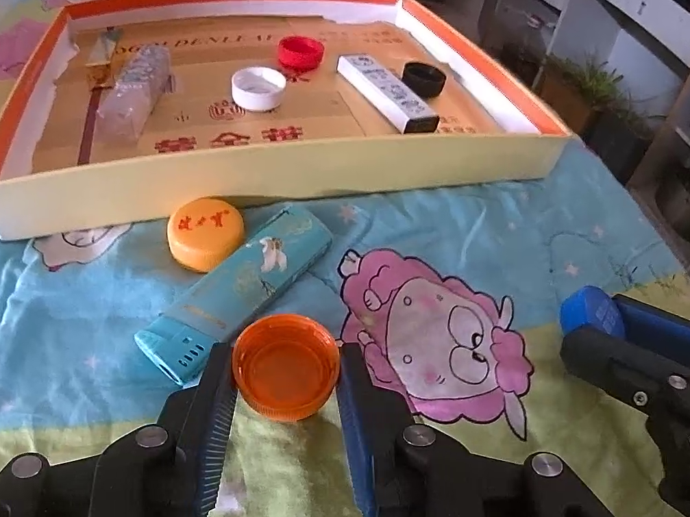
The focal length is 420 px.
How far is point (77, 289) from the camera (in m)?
0.145
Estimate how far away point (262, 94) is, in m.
0.218
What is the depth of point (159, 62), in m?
0.223
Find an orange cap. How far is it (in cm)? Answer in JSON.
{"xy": [285, 368], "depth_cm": 11.8}
